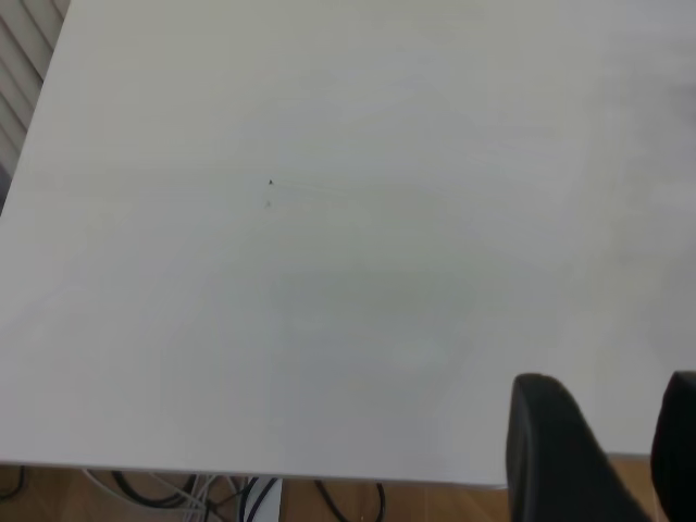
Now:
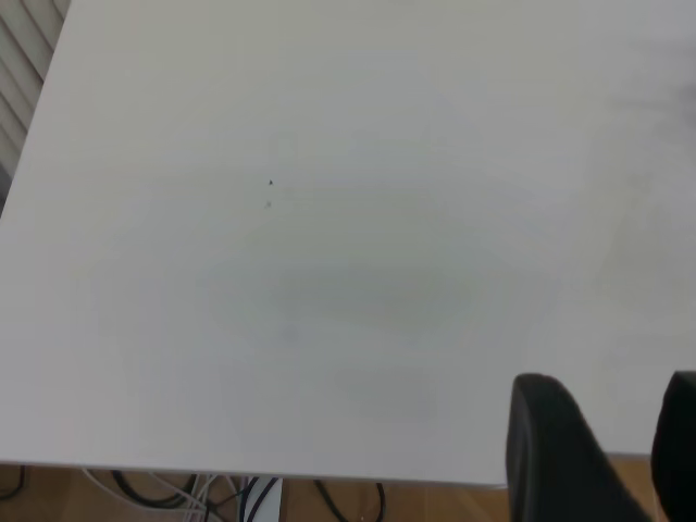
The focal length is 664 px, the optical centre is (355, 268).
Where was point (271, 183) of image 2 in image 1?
[270, 183]
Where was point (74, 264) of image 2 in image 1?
[73, 264]
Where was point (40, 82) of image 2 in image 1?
[40, 81]
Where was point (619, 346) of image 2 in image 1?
[619, 346]
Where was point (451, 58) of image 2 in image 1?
[451, 57]
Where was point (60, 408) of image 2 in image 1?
[59, 408]
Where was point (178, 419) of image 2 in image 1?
[177, 419]
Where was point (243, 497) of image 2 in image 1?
[242, 497]
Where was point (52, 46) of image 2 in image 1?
[52, 45]
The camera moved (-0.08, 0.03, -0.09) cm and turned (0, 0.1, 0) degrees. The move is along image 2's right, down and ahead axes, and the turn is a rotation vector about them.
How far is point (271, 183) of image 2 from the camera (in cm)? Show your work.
Same point in image 1: (270, 183)
Lens distortion: small
Without the rotation = (270, 183) rotated by (0, -0.1, 0) degrees = (269, 183)
Disparity in x = 269 − 271 = -2 px, too small to triangulate
Depth by eye ≈ 55.3 cm
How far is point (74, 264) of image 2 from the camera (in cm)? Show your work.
Same point in image 1: (73, 264)
Lens distortion: small
Without the rotation = (73, 264) rotated by (0, -0.1, 0) degrees = (72, 264)
Disparity in x = 72 − 74 = -2 px, too small to triangulate
Depth by eye ≈ 53.1 cm
